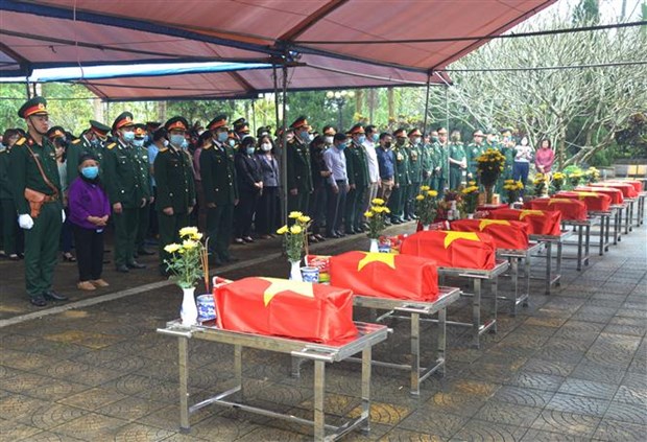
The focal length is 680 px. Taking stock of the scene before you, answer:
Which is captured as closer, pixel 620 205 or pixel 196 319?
pixel 196 319

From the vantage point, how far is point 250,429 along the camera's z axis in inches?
138

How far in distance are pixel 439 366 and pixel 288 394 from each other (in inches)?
38.7

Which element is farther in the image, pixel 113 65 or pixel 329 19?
pixel 113 65

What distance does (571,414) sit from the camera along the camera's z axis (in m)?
3.70

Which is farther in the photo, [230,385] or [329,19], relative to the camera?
[329,19]

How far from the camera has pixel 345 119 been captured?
3169 cm

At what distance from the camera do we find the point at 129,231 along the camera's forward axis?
313 inches

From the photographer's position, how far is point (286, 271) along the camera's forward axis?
26.3 feet

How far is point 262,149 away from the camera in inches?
413

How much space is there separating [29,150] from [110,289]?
1702 mm

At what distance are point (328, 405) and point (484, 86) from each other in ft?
59.7

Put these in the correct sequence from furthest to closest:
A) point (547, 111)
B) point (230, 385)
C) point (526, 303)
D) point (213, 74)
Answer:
point (547, 111) > point (213, 74) > point (526, 303) > point (230, 385)

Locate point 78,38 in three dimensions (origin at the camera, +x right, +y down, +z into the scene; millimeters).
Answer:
(-2961, -2210, 8234)

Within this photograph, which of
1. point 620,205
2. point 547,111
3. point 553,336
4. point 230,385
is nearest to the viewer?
point 230,385

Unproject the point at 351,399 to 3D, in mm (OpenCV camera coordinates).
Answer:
(160, 1035, 3945)

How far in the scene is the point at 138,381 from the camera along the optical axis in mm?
4266

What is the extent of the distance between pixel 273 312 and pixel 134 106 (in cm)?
2702

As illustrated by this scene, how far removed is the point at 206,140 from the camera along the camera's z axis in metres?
8.33

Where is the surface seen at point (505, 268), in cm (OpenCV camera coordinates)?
(131, 34, 489)

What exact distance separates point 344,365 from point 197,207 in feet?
18.3

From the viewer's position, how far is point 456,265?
4715 millimetres

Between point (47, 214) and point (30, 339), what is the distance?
129 cm
